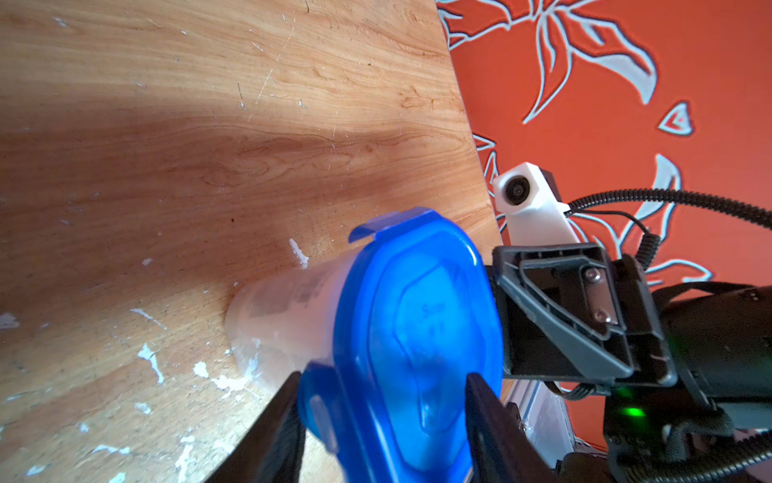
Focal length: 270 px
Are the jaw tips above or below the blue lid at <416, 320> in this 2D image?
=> below
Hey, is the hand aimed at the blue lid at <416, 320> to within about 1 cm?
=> nope
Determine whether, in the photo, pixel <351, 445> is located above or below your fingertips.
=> below
